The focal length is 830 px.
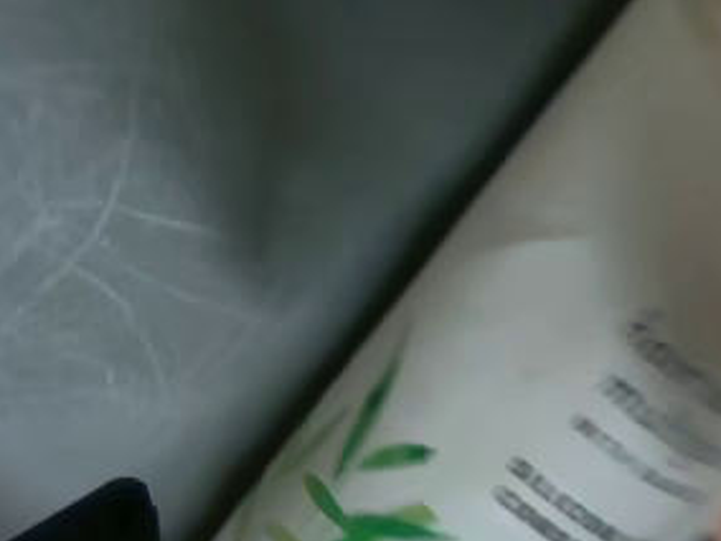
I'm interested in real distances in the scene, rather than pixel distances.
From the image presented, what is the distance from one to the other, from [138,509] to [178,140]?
1.73 inches

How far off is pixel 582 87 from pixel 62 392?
0.284ft

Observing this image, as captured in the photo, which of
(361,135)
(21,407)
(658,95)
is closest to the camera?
(658,95)

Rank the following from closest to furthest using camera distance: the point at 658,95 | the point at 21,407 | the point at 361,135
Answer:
the point at 658,95, the point at 361,135, the point at 21,407

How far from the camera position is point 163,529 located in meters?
0.144

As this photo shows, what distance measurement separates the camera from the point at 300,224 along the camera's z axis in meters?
0.114

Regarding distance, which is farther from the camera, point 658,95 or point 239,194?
point 239,194

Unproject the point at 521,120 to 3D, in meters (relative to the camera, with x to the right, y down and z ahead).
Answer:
(0.021, -0.019, 0.105)

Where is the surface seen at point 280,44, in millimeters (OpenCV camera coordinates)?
(-9, -27, 101)

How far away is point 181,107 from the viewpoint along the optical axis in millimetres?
106

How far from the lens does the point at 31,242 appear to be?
116mm

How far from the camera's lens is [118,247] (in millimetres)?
116

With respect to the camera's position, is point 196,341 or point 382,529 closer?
point 382,529

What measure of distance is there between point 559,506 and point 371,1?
0.064 metres

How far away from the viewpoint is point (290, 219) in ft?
0.373

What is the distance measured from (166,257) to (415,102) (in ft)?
0.131

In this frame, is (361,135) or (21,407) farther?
(21,407)

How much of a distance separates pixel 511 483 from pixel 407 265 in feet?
0.113

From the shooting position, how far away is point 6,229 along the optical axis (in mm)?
115

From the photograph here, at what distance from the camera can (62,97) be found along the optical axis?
0.105 m

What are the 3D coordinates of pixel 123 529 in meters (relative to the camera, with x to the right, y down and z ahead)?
(-0.025, 0.028, 0.095)

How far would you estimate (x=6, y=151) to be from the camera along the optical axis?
0.109 m
